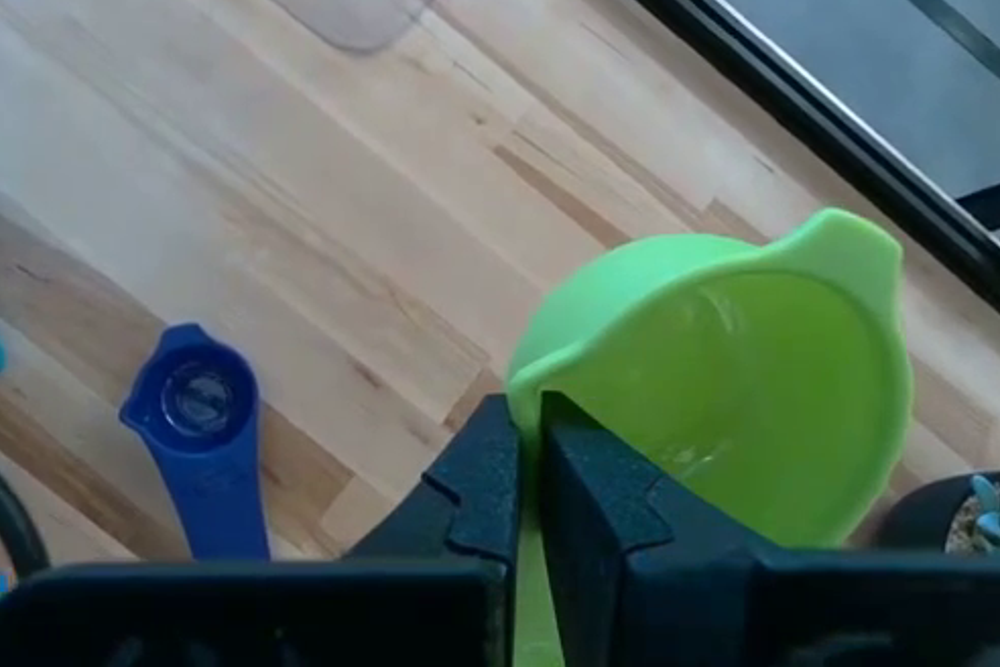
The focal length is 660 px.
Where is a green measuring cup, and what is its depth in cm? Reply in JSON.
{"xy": [720, 344], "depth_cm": 13.1}
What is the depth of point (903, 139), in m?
1.531
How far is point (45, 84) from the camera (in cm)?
32.5
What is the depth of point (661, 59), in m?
0.399
